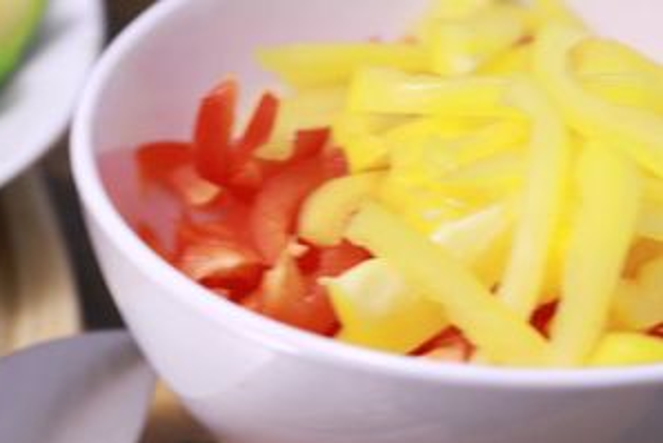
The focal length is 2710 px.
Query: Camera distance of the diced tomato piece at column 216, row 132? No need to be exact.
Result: Roughly 22 inches.
